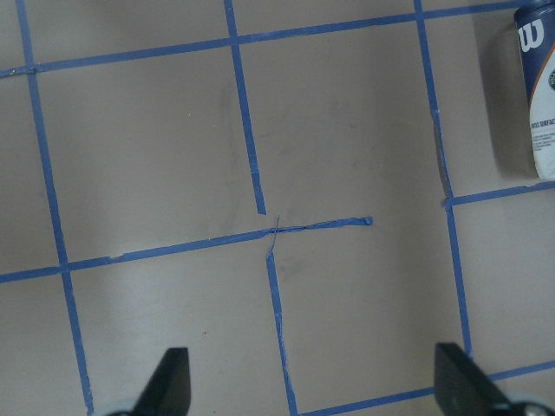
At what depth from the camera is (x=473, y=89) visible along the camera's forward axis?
20.32 inches

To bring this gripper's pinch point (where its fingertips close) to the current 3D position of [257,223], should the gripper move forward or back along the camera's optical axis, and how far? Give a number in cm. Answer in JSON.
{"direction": "forward", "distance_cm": 34.0}

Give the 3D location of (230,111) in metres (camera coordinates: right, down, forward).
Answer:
(-0.059, -0.120, 0.493)

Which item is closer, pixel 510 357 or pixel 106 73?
pixel 106 73

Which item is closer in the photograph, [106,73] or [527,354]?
[106,73]

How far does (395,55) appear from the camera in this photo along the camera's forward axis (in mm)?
506

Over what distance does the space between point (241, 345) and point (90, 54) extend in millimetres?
398

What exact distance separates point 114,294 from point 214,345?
13.8 centimetres

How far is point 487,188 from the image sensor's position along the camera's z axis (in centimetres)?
52.2

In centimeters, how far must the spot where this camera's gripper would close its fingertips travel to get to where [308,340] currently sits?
36.8

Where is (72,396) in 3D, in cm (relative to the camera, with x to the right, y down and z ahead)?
(-25.2, 22.9, 49.0)

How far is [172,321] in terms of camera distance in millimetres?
497

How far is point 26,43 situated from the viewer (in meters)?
0.471

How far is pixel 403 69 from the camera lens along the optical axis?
0.508 metres

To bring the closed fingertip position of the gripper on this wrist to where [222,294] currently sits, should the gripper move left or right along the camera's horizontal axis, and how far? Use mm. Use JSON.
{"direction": "left", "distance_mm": 82}

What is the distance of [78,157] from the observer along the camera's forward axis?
48.1cm

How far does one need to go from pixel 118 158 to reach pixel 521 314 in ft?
1.821

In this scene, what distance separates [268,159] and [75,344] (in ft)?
1.069

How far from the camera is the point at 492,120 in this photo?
52.0 cm

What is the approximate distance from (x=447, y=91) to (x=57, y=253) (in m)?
0.523

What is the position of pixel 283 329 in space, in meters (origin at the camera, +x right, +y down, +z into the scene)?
(0.006, 0.152, 0.508)

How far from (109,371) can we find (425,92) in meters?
0.525

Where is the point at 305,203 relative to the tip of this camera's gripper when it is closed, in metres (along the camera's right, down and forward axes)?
(0.022, -0.066, 0.344)

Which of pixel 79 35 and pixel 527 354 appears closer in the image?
pixel 79 35

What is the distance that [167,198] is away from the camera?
491mm
